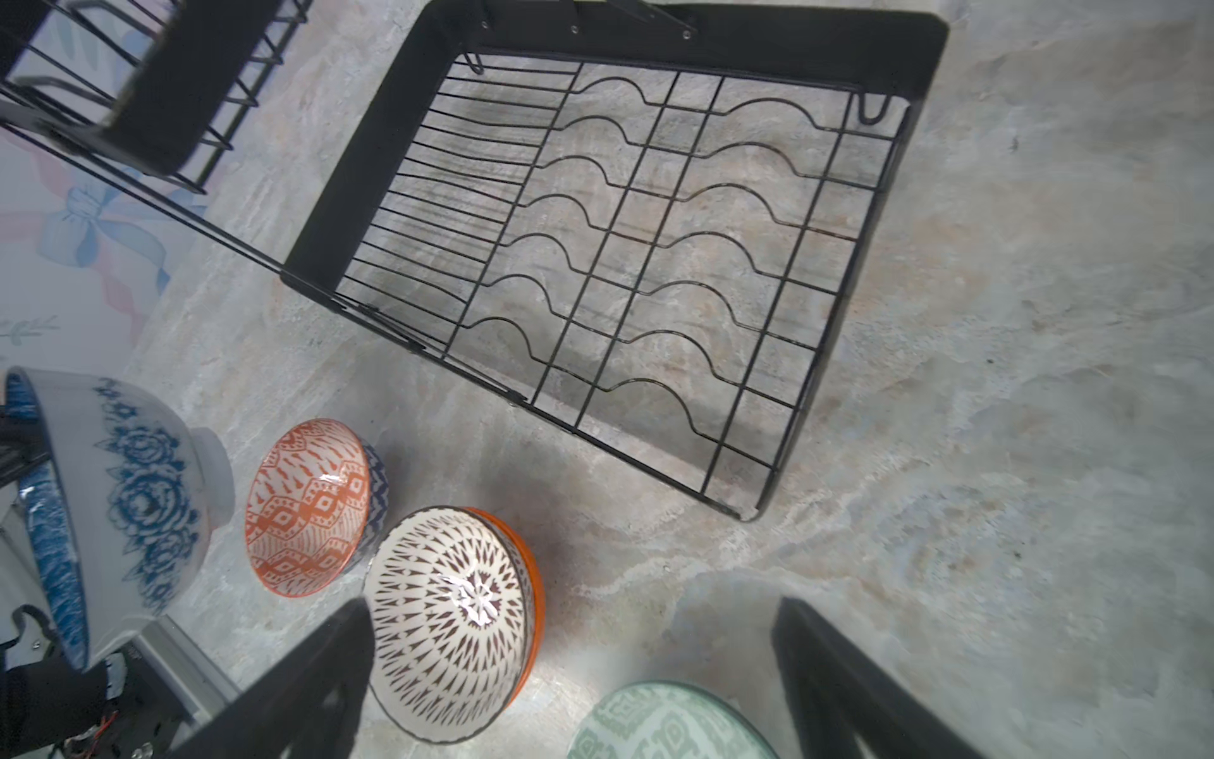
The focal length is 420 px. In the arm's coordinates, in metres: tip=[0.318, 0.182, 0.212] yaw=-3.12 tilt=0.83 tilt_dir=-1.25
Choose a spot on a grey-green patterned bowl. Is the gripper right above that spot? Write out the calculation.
Grey-green patterned bowl: pixel (664, 720)
Spot straight below the gripper: (666, 559)
Gap right in the picture ≈ 0.002 m
Gap up in the picture ≈ -0.063 m
Picture right, in the arm's axes = (cos(yaw), sin(yaw)) = (cos(-3.12), sin(-3.12)) = (-1.000, -0.022)
Picture up, in the arm's axes = (-sin(yaw), cos(yaw)) = (0.022, -1.000)
Move = gap right × picture right + gap up × picture up = 0.002 × (-1.000, -0.022) + (-0.063) × (0.022, -1.000) = (-0.003, 0.063) m
New position = tip + move = (0.318, 0.182) + (-0.003, 0.063) = (0.315, 0.245) m
Length of the move = √((-0.003)² + 0.063²) = 0.063 m
Lined up (within 0.02 m)? 0.063 ≥ 0.02, so no
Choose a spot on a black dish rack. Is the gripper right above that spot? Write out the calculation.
Black dish rack: pixel (596, 212)
Spot straight below the gripper: (666, 559)
Gap right in the picture ≈ -0.036 m
Gap up in the picture ≈ 0.245 m
Picture right, in the arm's axes = (cos(yaw), sin(yaw)) = (cos(-3.12), sin(-3.12)) = (-1.000, -0.022)
Picture up, in the arm's axes = (-sin(yaw), cos(yaw)) = (0.022, -1.000)
Move = gap right × picture right + gap up × picture up = -0.036 × (-1.000, -0.022) + 0.245 × (0.022, -1.000) = (0.041, -0.244) m
New position = tip + move = (0.318, 0.182) + (0.041, -0.244) = (0.359, -0.062) m
Length of the move = √(0.041² + (-0.244)²) = 0.247 m
Lined up (within 0.02 m)? 0.247 ≥ 0.02, so no
